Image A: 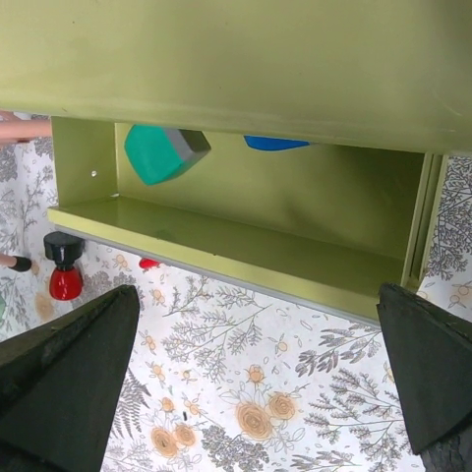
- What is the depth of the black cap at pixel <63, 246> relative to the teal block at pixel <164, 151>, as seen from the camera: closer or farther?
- Farther.
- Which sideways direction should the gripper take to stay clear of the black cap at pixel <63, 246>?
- Right.
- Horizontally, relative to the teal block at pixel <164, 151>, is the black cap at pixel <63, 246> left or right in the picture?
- Left.
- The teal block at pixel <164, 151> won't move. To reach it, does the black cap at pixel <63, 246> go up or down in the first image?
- Up.
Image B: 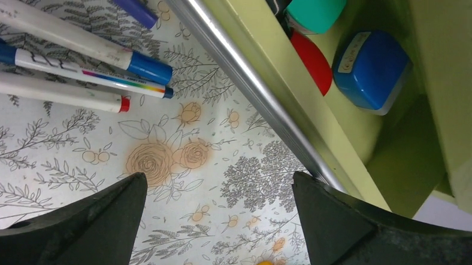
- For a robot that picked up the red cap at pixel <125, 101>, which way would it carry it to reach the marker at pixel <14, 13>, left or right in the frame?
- Left.
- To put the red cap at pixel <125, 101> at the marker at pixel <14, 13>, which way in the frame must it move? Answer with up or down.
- Up.
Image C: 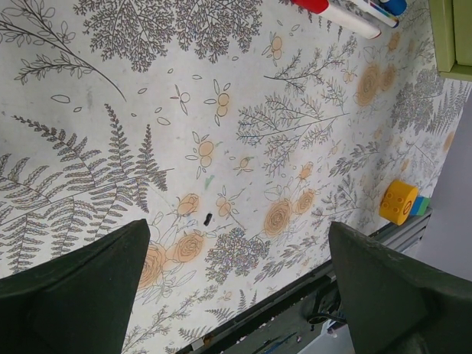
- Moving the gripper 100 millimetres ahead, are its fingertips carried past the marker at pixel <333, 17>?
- No.
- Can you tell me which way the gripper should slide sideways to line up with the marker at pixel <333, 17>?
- Right.
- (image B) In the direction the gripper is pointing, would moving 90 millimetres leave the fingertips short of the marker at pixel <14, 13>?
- No.
